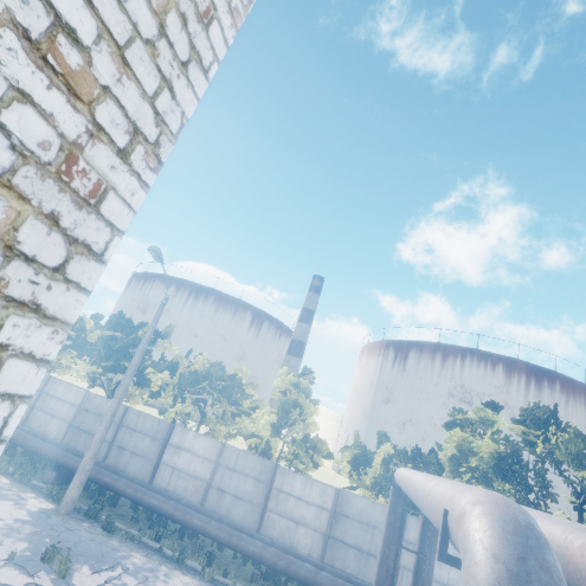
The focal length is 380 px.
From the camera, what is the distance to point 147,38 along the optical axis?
266cm

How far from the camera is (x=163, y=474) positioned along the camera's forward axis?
63.2 feet

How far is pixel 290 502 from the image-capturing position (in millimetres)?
17630

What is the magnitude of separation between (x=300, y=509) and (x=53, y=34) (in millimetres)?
18946

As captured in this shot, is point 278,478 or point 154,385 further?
point 154,385

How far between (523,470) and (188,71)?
69.5 ft

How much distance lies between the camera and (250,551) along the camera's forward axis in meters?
14.7

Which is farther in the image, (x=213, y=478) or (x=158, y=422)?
(x=158, y=422)

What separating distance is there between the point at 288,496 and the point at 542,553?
55.9 ft

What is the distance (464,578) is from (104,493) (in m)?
19.5

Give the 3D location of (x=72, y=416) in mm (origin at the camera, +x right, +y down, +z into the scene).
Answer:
(-12114, 6656, 21328)

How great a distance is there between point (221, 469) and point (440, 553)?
1733 centimetres

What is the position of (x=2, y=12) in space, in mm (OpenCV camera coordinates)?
(-1463, -1418, 1782)

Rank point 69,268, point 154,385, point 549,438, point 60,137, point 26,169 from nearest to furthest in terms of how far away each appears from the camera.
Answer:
1. point 26,169
2. point 60,137
3. point 69,268
4. point 549,438
5. point 154,385

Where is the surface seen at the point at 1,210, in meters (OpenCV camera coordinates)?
(-1.61, -0.46, 2.04)

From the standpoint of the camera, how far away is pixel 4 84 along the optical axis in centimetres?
188

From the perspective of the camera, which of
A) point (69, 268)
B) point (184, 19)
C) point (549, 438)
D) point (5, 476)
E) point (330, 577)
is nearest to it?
point (69, 268)

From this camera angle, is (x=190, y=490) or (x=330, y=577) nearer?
(x=330, y=577)

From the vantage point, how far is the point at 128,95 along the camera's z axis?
104 inches

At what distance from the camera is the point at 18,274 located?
2.23 m

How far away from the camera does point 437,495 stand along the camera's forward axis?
422cm

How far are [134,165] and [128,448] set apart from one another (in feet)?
67.5

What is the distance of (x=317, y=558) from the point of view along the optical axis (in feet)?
55.0
